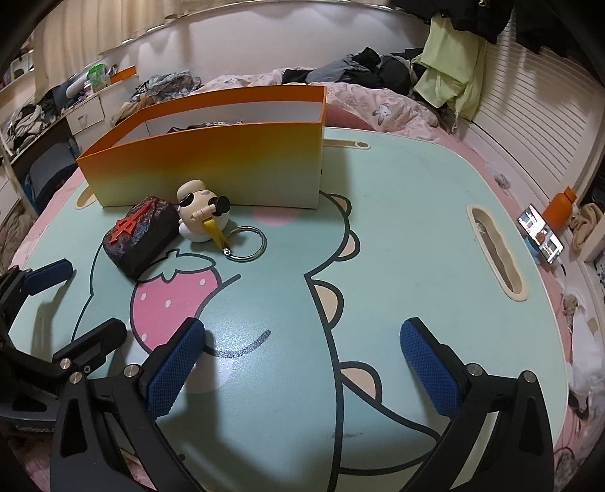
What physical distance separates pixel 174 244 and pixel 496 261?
26.0 cm

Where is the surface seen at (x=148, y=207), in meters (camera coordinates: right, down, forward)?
(-0.106, -0.032, 0.134)

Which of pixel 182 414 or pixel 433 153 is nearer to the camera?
pixel 182 414

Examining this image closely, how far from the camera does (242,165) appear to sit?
0.460 feet

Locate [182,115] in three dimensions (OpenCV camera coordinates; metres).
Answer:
(-0.140, -0.164, 0.214)

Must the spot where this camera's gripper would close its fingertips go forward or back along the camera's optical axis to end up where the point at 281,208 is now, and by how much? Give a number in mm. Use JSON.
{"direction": "forward", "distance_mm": 40}

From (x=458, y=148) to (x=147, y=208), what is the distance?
96.9 centimetres

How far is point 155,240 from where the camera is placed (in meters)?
0.134

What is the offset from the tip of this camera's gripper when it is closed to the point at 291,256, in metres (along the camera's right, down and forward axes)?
(-0.007, -0.035, 0.013)

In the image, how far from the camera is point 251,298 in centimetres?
12.4

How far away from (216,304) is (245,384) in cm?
4.7

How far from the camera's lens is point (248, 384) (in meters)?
0.095

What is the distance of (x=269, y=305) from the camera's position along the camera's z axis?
0.399 ft

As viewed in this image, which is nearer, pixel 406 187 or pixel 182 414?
pixel 182 414

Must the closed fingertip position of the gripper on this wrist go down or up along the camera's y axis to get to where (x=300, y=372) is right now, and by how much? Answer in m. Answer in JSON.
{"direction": "down", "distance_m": 0.019}

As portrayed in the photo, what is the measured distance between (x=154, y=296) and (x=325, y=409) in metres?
0.116

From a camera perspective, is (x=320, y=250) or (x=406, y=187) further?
(x=406, y=187)

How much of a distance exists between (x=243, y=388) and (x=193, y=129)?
14.8cm

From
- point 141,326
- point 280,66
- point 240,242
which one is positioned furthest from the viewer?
point 280,66

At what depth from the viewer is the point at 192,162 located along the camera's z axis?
0.139 metres

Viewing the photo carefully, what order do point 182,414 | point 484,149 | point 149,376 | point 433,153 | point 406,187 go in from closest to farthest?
point 149,376 < point 182,414 < point 406,187 < point 433,153 < point 484,149

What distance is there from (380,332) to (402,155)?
0.208m

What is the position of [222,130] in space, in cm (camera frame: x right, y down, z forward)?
(-4.7, -7.4, 11.9)

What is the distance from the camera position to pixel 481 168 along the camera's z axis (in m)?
0.593

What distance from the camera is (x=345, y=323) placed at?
11.5cm

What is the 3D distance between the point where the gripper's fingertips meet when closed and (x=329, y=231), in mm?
60

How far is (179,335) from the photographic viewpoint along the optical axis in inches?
3.26
